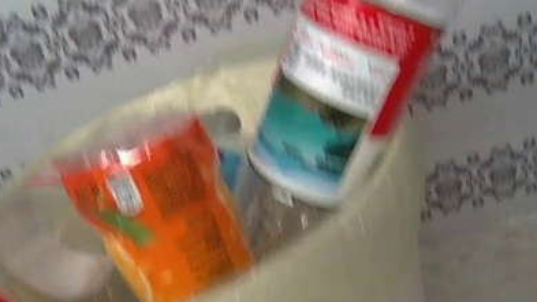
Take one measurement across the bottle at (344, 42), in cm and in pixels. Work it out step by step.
Actual span ≈ 5.6 cm
Edge pixels: (295, 20), (417, 75)
Span in the image = √((417 - 295)² + (75 - 20)²) = 134 px
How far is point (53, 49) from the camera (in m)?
0.49
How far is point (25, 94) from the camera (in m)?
0.52
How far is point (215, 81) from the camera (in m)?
0.41
